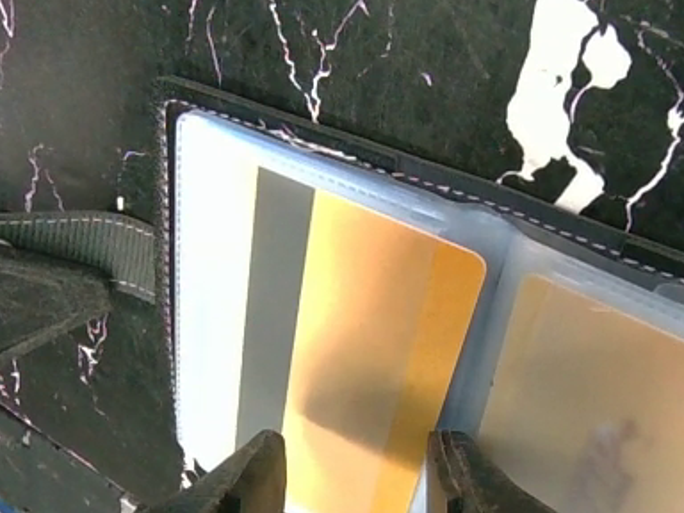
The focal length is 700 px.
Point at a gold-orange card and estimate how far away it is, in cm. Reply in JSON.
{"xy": [366, 357], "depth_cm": 14.6}
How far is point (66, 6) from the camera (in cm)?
15.5
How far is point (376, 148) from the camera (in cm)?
13.4
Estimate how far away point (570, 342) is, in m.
0.12
